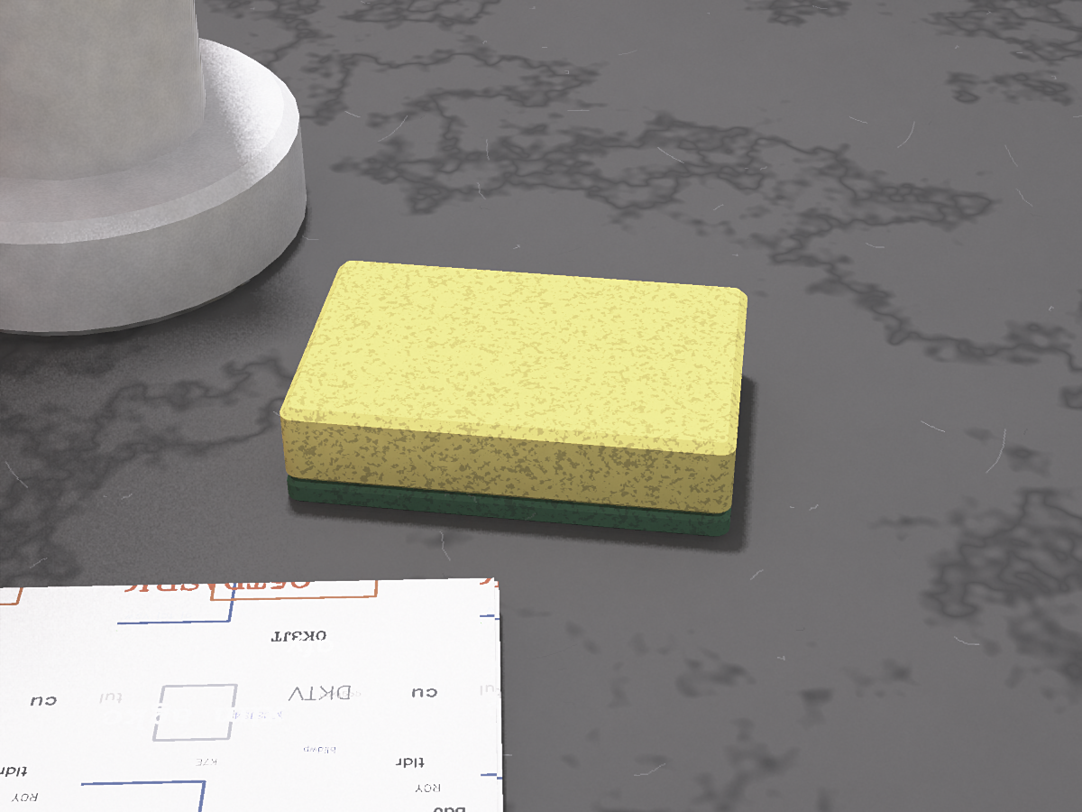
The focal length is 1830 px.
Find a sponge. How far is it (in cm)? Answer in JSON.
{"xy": [520, 398], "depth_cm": 42.1}
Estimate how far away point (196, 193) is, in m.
0.48
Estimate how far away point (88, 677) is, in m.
0.37
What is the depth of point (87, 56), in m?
0.47
